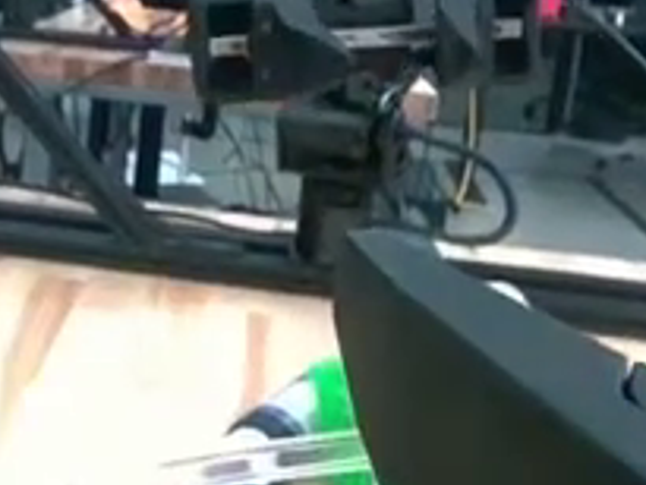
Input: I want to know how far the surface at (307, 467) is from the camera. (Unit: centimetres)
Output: 50.6 cm
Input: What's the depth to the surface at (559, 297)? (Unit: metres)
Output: 0.800 m
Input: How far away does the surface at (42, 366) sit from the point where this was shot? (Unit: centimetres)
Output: 59.3 cm
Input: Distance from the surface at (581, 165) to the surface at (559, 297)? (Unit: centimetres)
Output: 412.2 cm
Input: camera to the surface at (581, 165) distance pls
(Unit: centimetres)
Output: 480.2 cm
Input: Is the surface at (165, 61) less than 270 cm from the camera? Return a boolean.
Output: true
